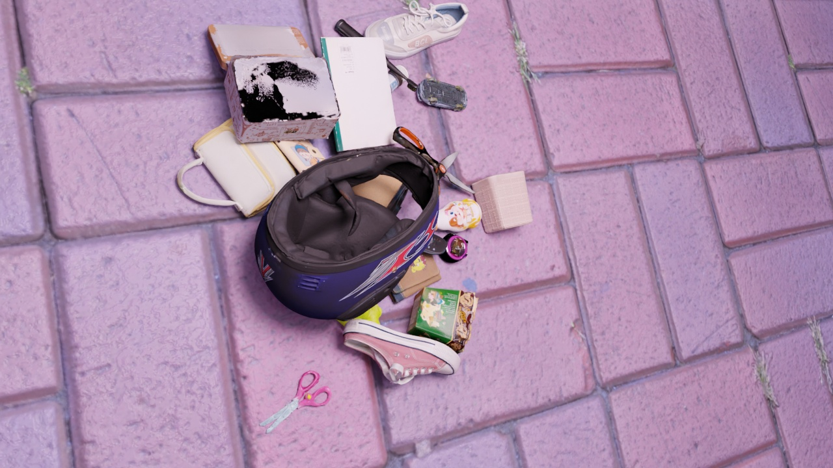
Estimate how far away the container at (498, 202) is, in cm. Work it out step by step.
Edges: (497, 174), (509, 229)
Actual span across the line of sight ≈ 11.7 cm
Span in pixels = √((509 - 497)² + (229 - 174)²) = 56 px
Focal length ≈ 600 px
Distance = focal length · actual span / span in pixels = 600 · 11.7 / 56 = 125.4 cm
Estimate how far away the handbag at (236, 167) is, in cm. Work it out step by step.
Edges: (194, 143), (278, 192)
Actual span across the line of sight ≈ 17.2 cm
Span in pixels = √((278 - 194)² + (192 - 143)²) = 97 px
Distance = focal length · actual span / span in pixels = 600 · 17.2 / 97 = 106.4 cm
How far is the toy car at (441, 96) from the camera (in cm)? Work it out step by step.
Edges: (417, 88), (467, 102)
Actual span across the line of sight ≈ 11.1 cm
Span in pixels = √((467 - 417)² + (102 - 88)²) = 52 px
Distance = focal length · actual span / span in pixels = 600 · 11.1 / 52 = 128.1 cm
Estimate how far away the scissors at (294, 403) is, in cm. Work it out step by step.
Edges: (320, 377), (265, 432)
Actual span across the line of sight ≈ 13.5 cm
Span in pixels = √((320 - 265)² + (432 - 377)²) = 78 px
Distance = focal length · actual span / span in pixels = 600 · 13.5 / 78 = 103.8 cm
